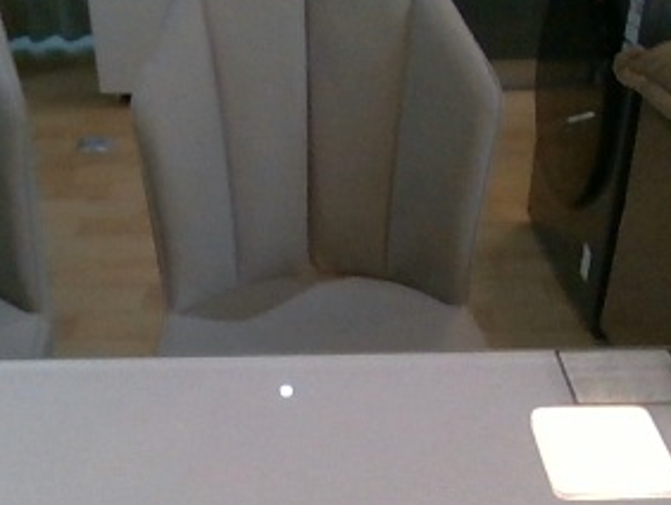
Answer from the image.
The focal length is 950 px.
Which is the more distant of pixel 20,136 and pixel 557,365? pixel 20,136
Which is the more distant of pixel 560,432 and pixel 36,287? pixel 36,287
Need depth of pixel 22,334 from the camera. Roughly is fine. about 1.3 metres
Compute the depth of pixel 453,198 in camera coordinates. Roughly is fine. about 1.2 metres
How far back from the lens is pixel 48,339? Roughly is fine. about 1.3 metres
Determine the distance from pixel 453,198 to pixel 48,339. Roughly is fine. about 0.6 metres
